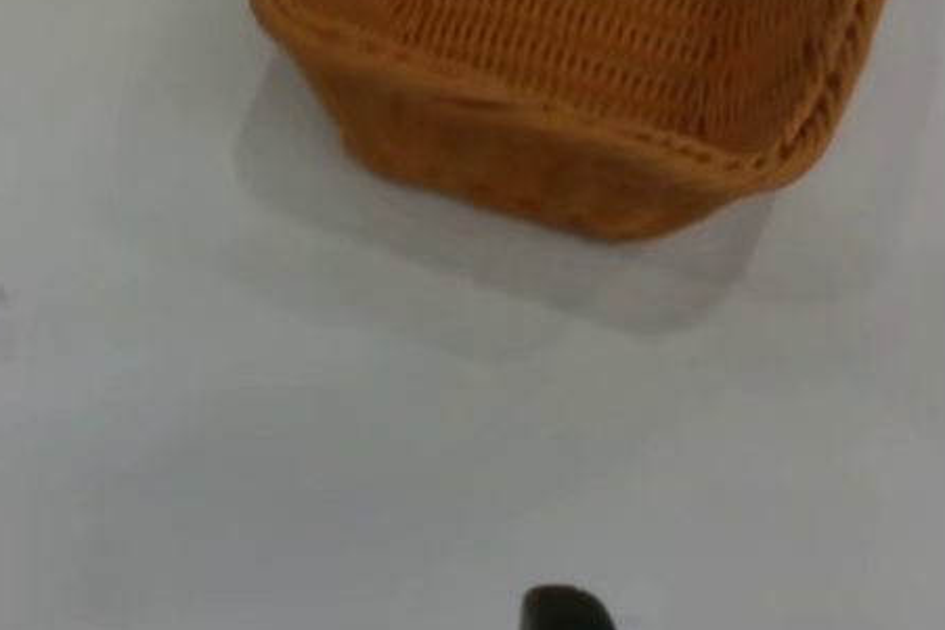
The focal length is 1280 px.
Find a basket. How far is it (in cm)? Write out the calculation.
Position in the image: (591, 145)
Endpoints: (292, 55), (866, 55)
Apparent size = 866 - 292 = 574 px
Actual size ~ 18.7 cm
Depth = focal length * actual size / apparent size = 1280 * 18.7 / 574 = 41.7 cm
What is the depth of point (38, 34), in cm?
54.9
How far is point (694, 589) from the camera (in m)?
0.44
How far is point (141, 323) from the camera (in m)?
0.48
